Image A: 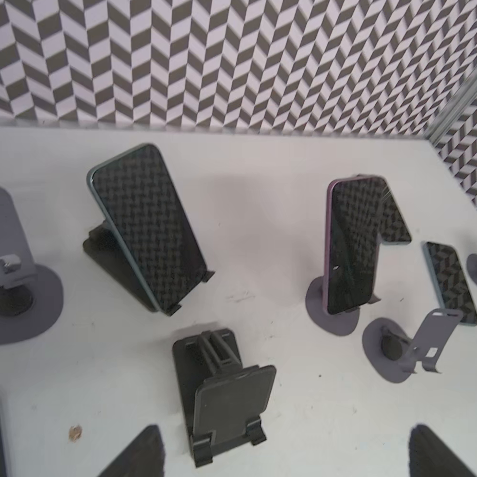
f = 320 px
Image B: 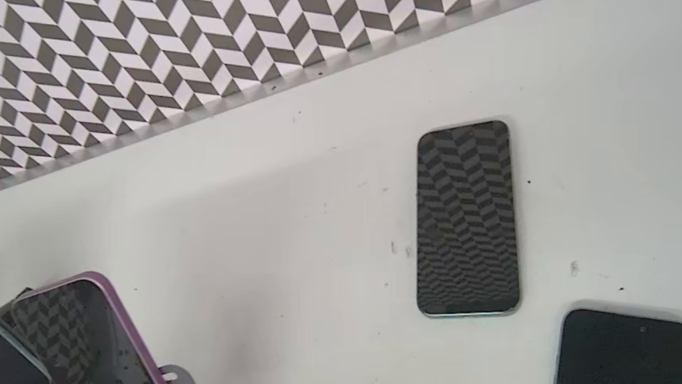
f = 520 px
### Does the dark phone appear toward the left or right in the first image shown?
left

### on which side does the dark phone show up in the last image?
right

